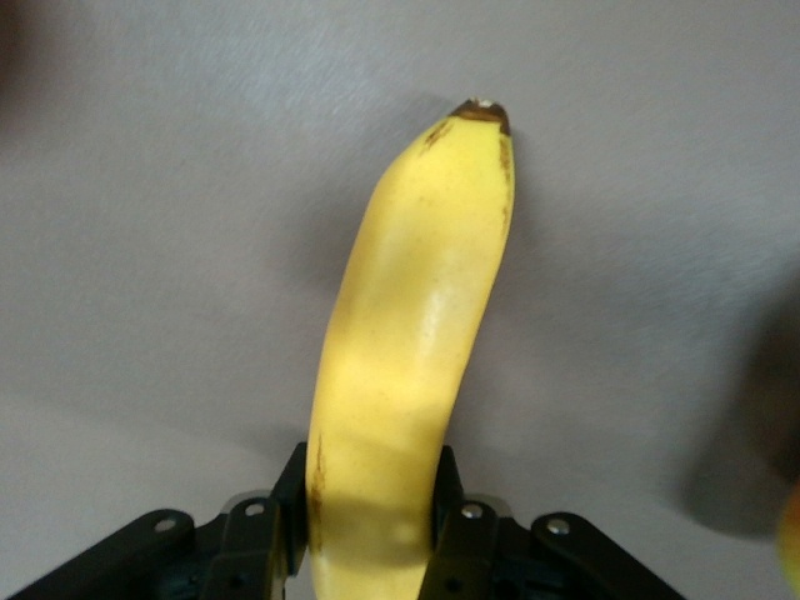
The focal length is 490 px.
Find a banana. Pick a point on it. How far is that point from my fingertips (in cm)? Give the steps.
Where the fingertips would meet: pixel (373, 488), depth ≈ 16.4 cm
Banana: pixel (426, 255), depth ≈ 11.2 cm
Forward = object depth − fingertip depth = 11.2 − 16.4 = -5.2 cm
Right of the fingertips ≈ 1.6 cm
Down from the fingertips ≈ -7.4 cm
Straight-line distance = √(forward² + right² + down²) = √((-5.2)² + 1.6² + (-7.4)²) = 9.2 cm
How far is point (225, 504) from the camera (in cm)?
17.7
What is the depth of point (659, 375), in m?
0.152
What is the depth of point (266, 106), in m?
0.140
